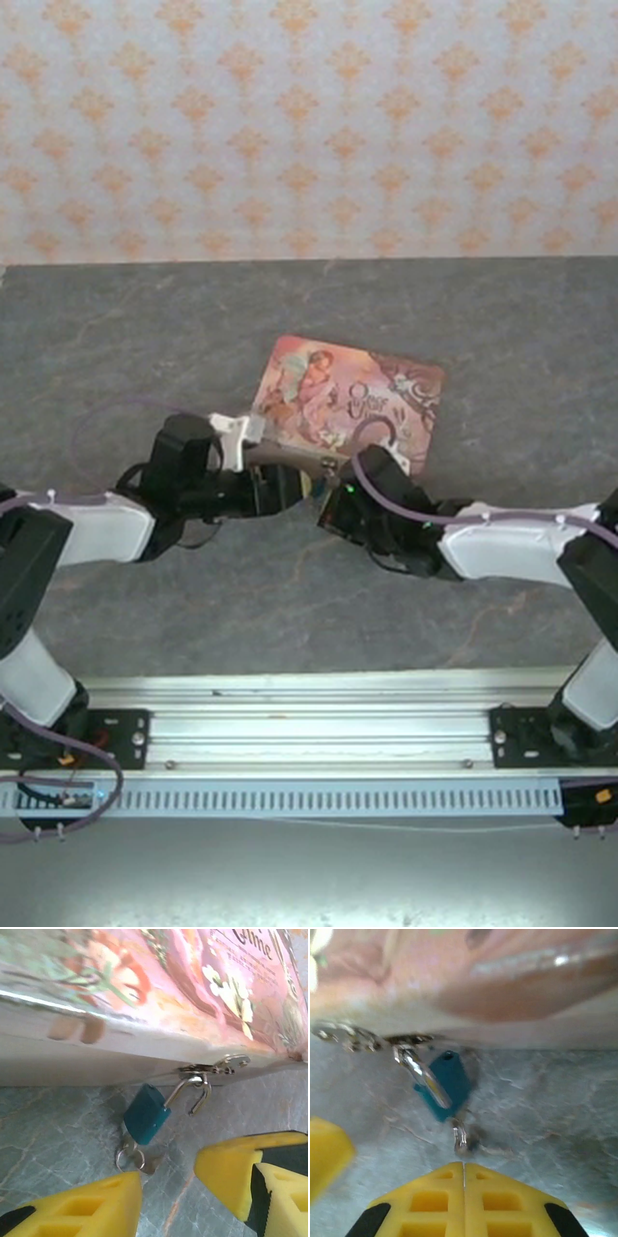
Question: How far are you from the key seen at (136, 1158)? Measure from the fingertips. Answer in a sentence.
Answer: The distance from the fingertips to the key seen at (136, 1158) is 72mm.

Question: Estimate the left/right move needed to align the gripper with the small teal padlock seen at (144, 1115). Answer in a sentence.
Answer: Taken left-right from the claw, the small teal padlock seen at (144, 1115) is located 27mm left.

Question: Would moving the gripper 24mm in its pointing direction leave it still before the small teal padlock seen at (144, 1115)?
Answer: yes

